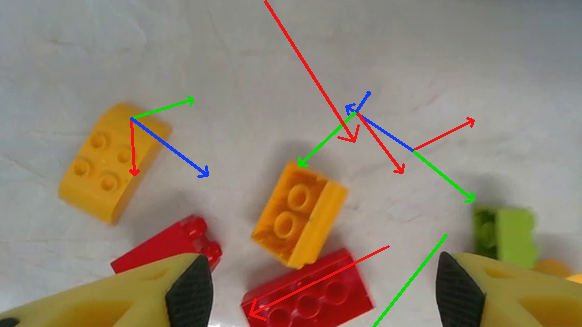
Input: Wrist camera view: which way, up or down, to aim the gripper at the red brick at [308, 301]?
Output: down
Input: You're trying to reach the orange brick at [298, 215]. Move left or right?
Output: left
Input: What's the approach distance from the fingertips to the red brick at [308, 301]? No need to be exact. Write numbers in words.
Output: eight centimetres
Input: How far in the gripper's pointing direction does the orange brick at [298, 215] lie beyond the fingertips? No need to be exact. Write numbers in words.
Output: ten centimetres
